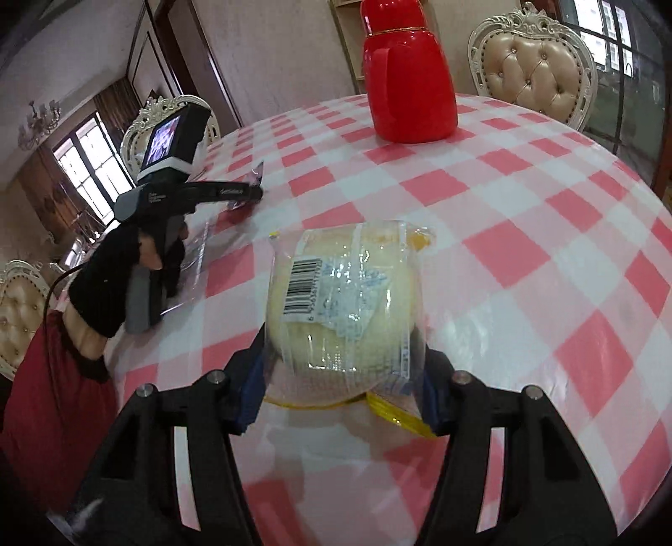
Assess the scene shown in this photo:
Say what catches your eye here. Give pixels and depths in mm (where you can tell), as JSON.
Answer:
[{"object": "red thermos jug", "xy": [410, 88], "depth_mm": 257}, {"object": "clear-wrapped yellow cake", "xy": [340, 303]}]

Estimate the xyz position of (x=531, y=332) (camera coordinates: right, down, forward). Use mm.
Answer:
(114, 41, 118)

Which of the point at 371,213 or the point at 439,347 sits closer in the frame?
the point at 439,347

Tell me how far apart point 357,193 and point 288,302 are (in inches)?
7.81

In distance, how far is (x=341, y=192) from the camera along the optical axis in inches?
10.97

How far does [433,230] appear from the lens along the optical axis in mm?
199

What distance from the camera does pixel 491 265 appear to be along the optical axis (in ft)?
0.523

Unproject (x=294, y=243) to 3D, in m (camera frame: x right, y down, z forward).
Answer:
(-0.019, -0.009, 0.112)

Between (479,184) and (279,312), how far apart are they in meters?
0.231

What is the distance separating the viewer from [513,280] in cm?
14.6

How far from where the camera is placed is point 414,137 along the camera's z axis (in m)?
0.314

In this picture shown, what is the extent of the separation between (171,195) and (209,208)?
0.691 ft

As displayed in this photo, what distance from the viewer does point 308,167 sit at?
1.161 feet

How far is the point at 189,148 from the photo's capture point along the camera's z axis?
0.180 metres

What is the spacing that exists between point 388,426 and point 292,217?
21.8cm

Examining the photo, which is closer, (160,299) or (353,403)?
(353,403)

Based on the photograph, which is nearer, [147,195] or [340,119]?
[147,195]

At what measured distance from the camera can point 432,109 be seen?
0.901 feet
